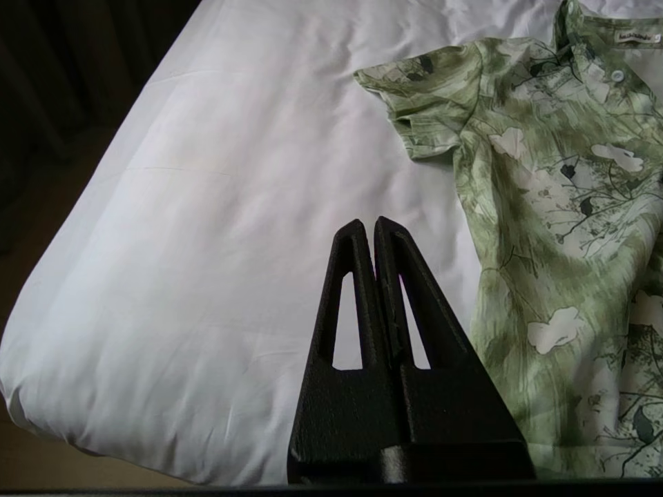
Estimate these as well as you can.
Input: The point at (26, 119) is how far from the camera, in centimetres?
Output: 112.6 centimetres.
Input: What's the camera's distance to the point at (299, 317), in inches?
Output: 12.6 inches.
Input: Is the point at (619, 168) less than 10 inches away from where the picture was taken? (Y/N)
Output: N.
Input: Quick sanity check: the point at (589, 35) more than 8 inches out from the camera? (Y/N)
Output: Y.
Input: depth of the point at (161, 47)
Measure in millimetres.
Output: 1612 millimetres.
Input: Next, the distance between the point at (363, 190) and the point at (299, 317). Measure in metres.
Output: 0.146 metres.
